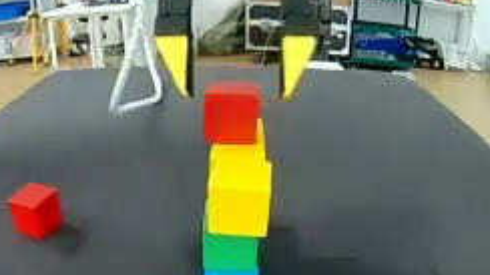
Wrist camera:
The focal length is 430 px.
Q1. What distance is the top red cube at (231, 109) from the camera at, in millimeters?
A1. 233 millimeters

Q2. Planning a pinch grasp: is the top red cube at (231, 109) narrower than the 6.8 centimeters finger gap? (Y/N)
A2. Y

